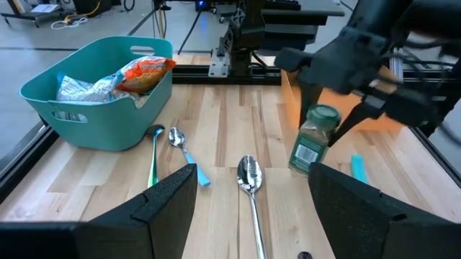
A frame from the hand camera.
Only counting the approach direction, the teal bin located at (114, 129) is forward of the fingertip plane by 267mm.
The arm's lateral step to align the jaws with the teal bin located at (114, 129) is 208mm left.
To grasp the green-lidded jar located at (320, 124), the jaws have to slide right.
To be level with the green-lidded jar located at (320, 124), the gripper must still advance 207mm.
